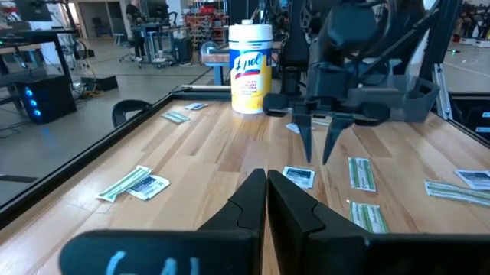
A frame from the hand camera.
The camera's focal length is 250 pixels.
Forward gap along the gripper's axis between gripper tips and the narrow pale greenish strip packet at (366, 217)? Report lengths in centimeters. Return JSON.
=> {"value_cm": 16.4}
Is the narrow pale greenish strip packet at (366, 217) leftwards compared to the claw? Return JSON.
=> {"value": false}
